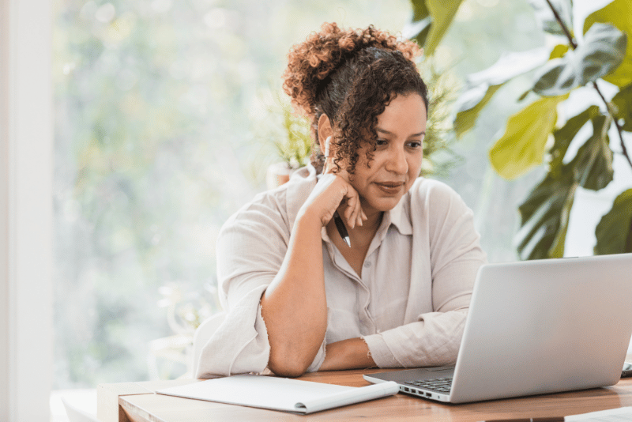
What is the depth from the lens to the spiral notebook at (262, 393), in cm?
192.3
